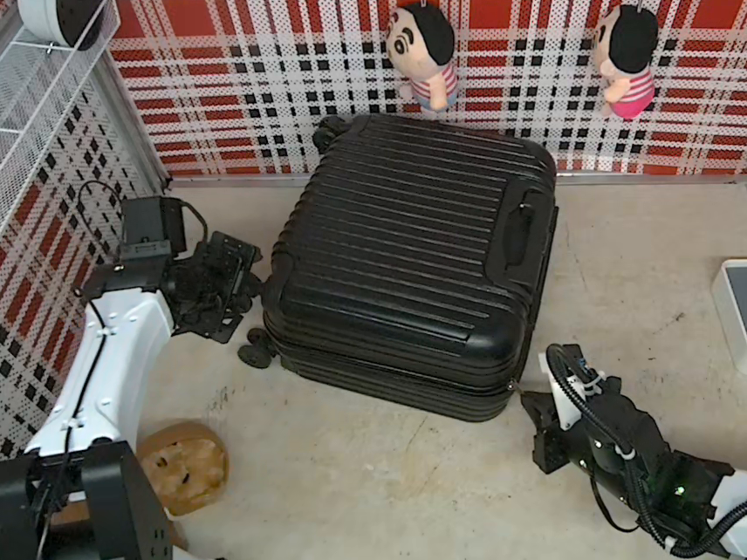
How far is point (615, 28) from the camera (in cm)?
95.6
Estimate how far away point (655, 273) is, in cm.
109.8
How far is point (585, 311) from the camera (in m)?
1.050
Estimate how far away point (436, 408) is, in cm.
90.2
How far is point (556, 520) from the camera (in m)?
0.840
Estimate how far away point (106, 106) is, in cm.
108.8
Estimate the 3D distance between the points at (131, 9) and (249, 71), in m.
0.197
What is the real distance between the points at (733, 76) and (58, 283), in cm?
115.2
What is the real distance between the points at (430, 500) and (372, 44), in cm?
71.2
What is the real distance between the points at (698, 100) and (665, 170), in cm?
16.0
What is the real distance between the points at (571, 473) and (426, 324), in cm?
30.5
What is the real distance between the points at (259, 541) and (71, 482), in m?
0.443
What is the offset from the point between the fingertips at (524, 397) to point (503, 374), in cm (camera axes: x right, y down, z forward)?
-2.8, -3.2, -0.9
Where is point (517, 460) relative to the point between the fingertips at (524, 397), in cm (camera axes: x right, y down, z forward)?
-0.4, 10.2, 5.3
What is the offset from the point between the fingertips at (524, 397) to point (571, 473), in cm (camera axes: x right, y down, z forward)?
6.9, 11.5, 4.3
